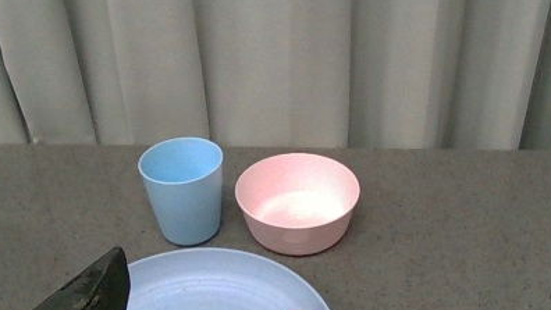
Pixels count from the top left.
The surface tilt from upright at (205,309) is 89°.
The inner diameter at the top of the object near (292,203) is 11.2 cm.
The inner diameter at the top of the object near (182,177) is 7.0 cm.
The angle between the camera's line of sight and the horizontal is 32°.
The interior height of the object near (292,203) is 4.2 cm.
